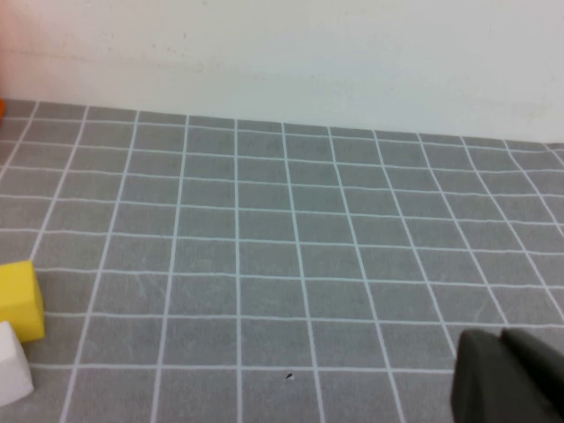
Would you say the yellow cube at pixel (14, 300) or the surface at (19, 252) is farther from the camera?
surface at (19, 252)
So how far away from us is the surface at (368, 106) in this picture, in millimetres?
581
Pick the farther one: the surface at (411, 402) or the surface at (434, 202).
surface at (434, 202)
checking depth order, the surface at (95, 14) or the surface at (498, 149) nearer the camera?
surface at (95, 14)
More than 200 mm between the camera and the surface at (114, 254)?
yes
